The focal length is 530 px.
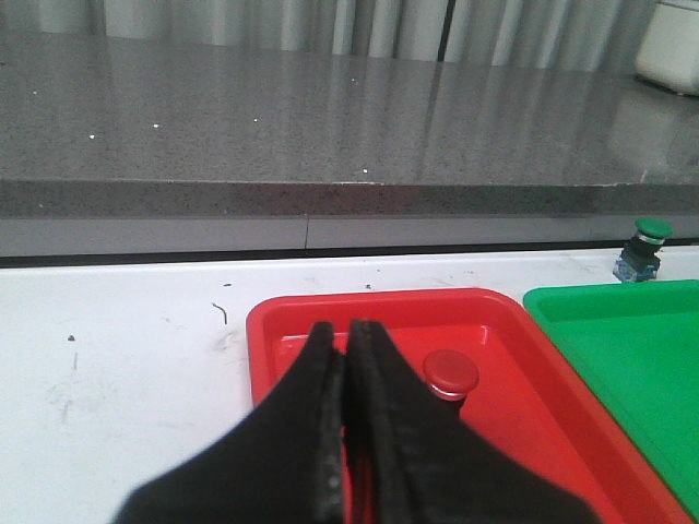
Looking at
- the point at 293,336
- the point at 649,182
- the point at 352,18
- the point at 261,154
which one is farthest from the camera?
the point at 352,18

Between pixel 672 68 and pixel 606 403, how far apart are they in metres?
1.005

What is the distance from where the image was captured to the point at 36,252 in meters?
0.543

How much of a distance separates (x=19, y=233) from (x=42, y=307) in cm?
8.9

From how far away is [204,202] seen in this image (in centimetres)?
54.5

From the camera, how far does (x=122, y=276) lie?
542 millimetres

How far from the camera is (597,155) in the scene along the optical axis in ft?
2.436

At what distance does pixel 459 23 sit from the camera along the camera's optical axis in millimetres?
1195

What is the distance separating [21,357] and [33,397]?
0.164ft

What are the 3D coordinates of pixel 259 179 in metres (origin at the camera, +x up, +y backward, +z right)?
(0.060, -0.551, -0.094)

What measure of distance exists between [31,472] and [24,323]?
0.527ft

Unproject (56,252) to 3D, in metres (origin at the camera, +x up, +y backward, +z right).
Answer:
(-0.015, -0.548, -0.299)

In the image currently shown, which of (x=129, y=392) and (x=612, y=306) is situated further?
(x=612, y=306)

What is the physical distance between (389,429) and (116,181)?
19.70 inches

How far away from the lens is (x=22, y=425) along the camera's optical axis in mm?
380

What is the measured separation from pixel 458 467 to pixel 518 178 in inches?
23.88

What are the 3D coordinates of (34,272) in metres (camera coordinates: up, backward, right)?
(-0.034, -0.532, -0.311)

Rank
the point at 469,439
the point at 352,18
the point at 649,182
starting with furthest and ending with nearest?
the point at 352,18 > the point at 649,182 > the point at 469,439

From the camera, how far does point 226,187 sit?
1.776 ft

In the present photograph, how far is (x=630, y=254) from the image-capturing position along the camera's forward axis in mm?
629

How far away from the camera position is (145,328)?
0.481 m

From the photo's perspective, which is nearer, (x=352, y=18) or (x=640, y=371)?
(x=640, y=371)

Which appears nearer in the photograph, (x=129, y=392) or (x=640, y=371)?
(x=129, y=392)
